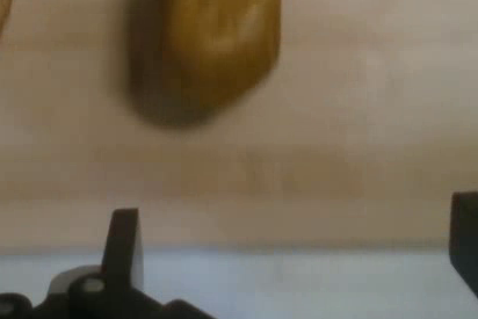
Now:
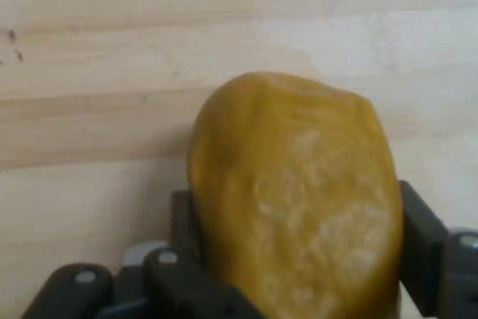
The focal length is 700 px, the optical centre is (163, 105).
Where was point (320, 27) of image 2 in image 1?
out of view
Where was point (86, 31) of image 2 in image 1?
out of view
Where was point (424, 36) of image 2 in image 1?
out of view
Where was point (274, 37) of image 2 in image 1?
out of view
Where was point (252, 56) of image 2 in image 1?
out of view
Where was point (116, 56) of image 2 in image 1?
out of view
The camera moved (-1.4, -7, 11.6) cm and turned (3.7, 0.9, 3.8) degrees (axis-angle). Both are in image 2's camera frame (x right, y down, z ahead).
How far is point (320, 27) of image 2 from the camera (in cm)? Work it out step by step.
In image 1: out of view, so can't triangulate
Depth by eye ~ 25.5 cm
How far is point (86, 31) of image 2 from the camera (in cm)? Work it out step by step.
In image 1: out of view, so can't triangulate
Depth by eye ~ 25.0 cm
